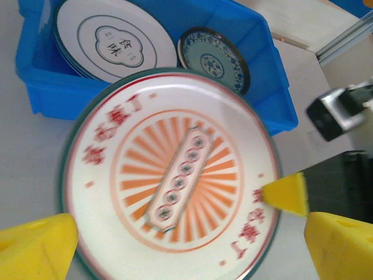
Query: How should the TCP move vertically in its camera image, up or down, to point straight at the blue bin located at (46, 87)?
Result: Up
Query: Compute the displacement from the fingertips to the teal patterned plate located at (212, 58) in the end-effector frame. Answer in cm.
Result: Right 4.4cm, up 2.4cm, forward 37.7cm
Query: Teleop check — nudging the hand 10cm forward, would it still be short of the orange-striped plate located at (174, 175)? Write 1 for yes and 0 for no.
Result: 0
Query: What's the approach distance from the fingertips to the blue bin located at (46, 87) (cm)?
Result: 13.0cm
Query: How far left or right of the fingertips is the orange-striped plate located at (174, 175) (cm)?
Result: Left 1.1cm
